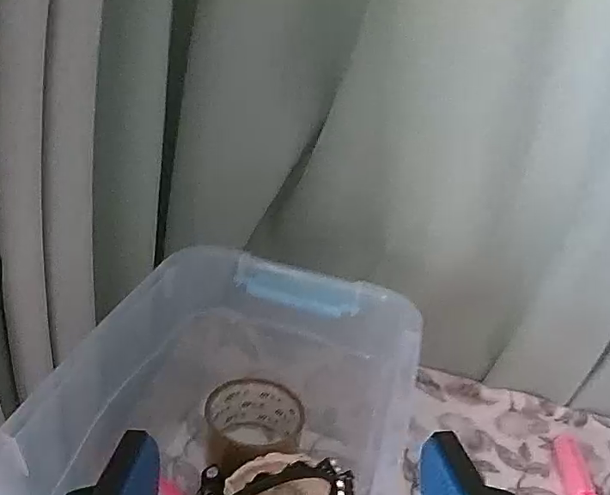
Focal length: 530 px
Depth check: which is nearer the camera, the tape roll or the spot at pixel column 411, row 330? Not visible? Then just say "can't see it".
the spot at pixel column 411, row 330

